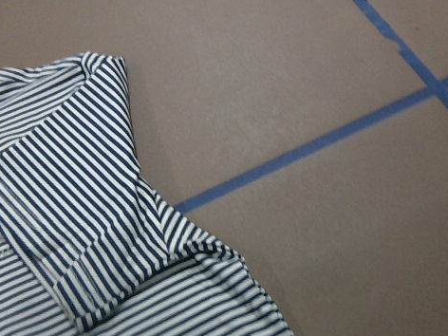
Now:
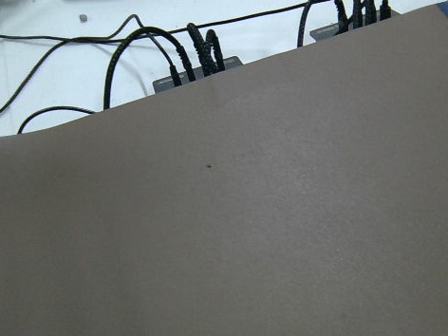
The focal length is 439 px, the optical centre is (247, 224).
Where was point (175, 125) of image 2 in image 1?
out of view
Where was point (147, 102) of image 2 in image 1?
out of view
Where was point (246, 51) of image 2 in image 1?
out of view
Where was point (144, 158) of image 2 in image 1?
out of view
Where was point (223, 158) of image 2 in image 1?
out of view
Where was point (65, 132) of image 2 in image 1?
out of view
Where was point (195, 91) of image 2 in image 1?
out of view
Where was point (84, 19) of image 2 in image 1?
out of view
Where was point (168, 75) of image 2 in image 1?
out of view
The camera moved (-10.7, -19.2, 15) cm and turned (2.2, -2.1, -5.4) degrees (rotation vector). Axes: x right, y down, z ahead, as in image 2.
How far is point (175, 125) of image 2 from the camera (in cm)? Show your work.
In image 1: out of view, so can't triangulate
Depth: about 30.9 cm
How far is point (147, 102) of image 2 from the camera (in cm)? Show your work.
In image 1: out of view, so can't triangulate
Depth: about 32.3 cm
